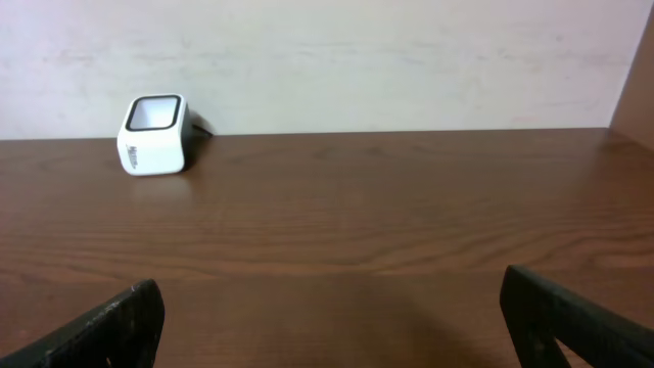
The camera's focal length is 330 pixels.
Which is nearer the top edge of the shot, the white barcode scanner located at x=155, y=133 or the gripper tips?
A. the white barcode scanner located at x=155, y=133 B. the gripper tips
A.
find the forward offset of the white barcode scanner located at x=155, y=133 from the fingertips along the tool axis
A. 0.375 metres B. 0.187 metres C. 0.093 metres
A.
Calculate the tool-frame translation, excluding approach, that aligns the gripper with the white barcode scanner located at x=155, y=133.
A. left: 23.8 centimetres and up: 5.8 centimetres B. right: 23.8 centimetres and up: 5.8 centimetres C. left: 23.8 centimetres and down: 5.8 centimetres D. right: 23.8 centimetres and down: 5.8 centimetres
C.
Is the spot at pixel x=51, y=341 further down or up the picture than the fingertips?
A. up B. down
B.
